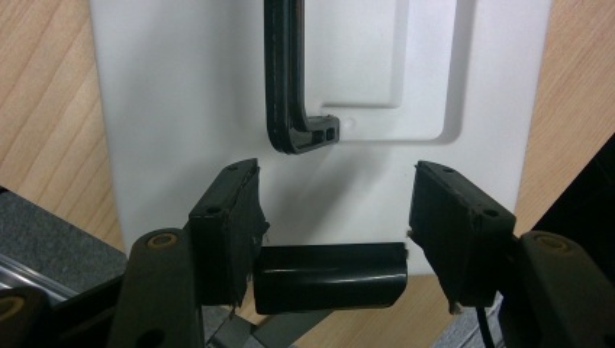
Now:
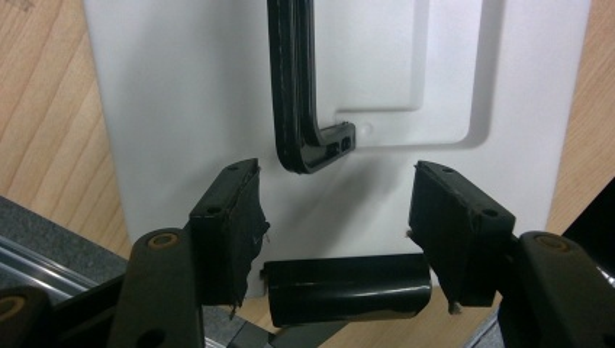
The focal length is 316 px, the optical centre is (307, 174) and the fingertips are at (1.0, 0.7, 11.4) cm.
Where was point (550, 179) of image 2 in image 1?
[516, 178]
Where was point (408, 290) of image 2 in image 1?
[386, 277]
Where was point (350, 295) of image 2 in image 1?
[333, 281]
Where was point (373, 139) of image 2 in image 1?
[356, 133]
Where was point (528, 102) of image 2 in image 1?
[495, 105]
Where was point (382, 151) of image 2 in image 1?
[364, 144]
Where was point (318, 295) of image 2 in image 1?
[303, 281]
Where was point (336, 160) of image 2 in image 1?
[321, 147]
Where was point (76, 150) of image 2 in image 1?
[68, 135]
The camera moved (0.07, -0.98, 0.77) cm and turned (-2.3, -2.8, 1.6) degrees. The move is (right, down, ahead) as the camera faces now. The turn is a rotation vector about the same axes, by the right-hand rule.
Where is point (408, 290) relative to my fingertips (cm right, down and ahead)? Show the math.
In image 1: (386, 277)
Lens distortion: small
Without the rotation = (386, 277) rotated by (2.3, 2.8, -1.6) degrees = (404, 262)
Shift in y = 262 - 290 = -28 px
Pixels from centre = 262 - 174 = 88 px
Depth = (focal length * move down - pixels from centre * move ahead) / shift = (316 * (-0.98) - 88 * 0.77) / (-28) = (-309.68 - 67.76) / (-28) = -377.44 / (-28) = 13.5 cm
Right of the camera = (x - centre x) * depth / focal length = (408 - 307) * 13.5 / 316 = 4.3 cm
Down from the camera = (y - centre y) * depth / focal length = (290 - 174) * 13.5 / 316 = 5.0 cm
From the fingertips = (right, down, depth) - fingertips = (4.3, 5.0, 13.5) - (1.0, 0.7, 11.4) = (3.3, 4.3, 2.1) cm
Between the fingers? no
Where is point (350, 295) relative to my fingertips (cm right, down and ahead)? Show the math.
In image 1: (333, 281)
Lens distortion: small
Without the rotation = (333, 281) rotated by (2.3, 2.8, -1.6) degrees = (351, 267)
Shift in y = 267 - 295 = -28 px
Pixels from centre = 267 - 174 = 93 px
Depth = (focal length * move down - pixels from centre * move ahead) / shift = (316 * (-0.98) - 93 * 0.77) / (-28) = (-309.68 - 71.61) / (-28) = -381.29 / (-28) = 13.6 cm
Right of the camera = (x - centre x) * depth / focal length = (350 - 307) * 13.6 / 316 = 1.9 cm
Down from the camera = (y - centre y) * depth / focal length = (295 - 174) * 13.6 / 316 = 5.2 cm
From the fingertips = (right, down, depth) - fingertips = (1.9, 5.2, 13.6) - (1.0, 0.7, 11.4) = (0.9, 4.5, 2.2) cm
Between the fingers? no
